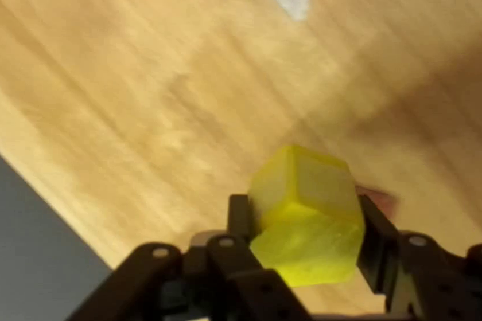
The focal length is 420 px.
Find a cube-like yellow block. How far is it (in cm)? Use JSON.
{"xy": [307, 218], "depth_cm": 14.0}
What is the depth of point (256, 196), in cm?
16.7
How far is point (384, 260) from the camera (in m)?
0.14
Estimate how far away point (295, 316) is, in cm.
8.7
